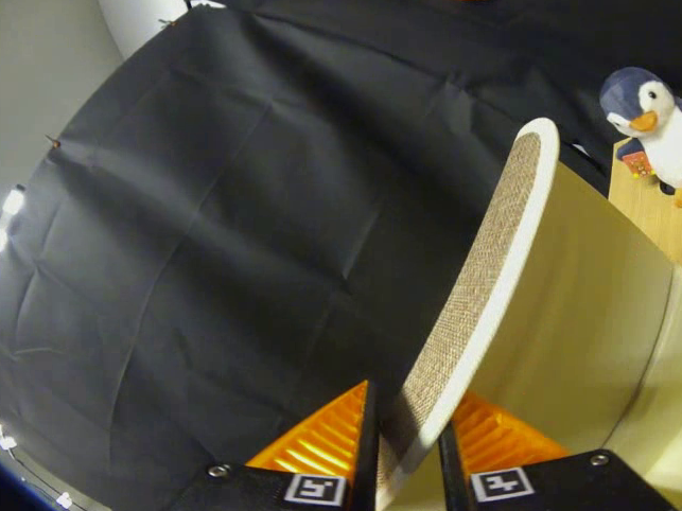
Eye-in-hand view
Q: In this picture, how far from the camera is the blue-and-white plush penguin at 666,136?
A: 0.255 m
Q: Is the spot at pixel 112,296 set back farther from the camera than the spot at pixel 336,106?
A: no
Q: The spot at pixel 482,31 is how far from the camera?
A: 0.560 m
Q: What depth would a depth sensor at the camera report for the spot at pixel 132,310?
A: 0.658 m
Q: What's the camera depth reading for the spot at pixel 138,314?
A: 0.658 m
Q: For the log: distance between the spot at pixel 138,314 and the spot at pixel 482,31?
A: 1.023 m
